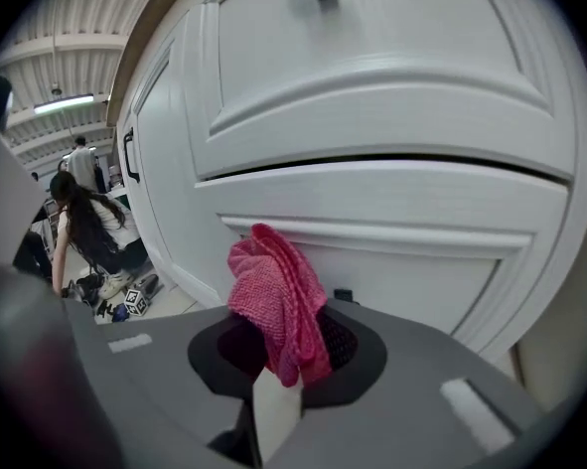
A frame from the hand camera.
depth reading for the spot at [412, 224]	6.6 centimetres
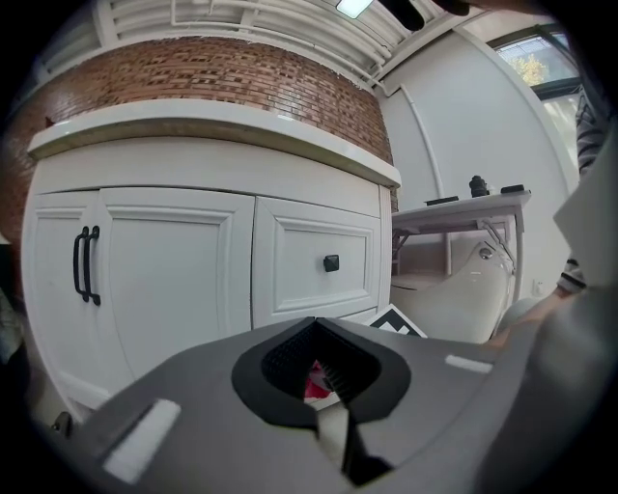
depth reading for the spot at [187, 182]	16.7 centimetres
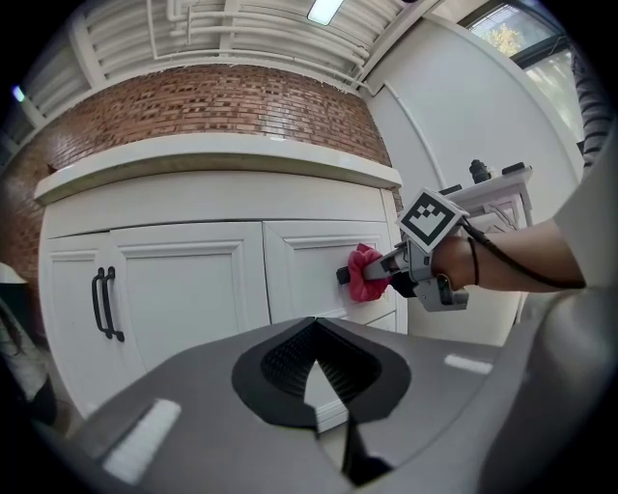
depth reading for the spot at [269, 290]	21.7 centimetres
